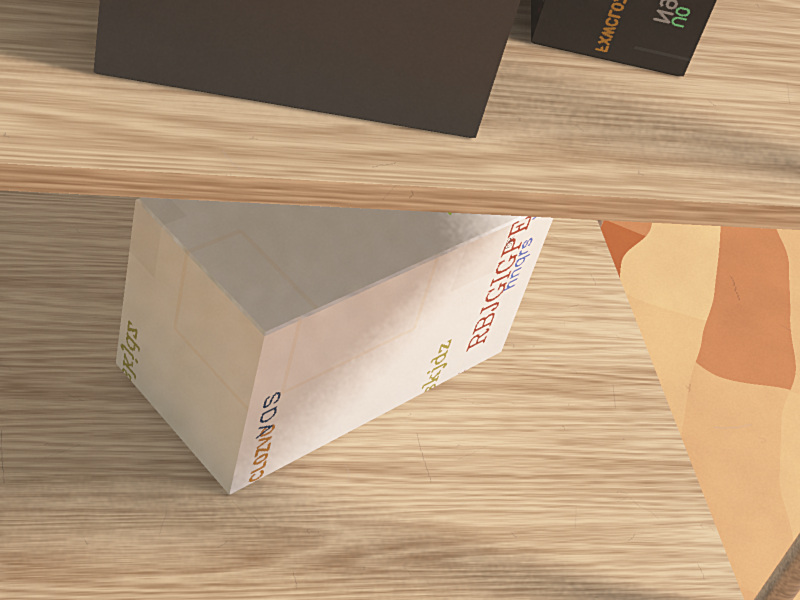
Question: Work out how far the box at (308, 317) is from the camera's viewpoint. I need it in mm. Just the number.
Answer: 432

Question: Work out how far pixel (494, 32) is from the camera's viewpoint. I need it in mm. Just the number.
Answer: 310

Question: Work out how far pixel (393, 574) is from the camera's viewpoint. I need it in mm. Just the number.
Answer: 467

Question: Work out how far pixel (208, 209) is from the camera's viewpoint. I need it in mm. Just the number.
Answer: 454

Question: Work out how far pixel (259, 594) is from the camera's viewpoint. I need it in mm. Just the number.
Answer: 451

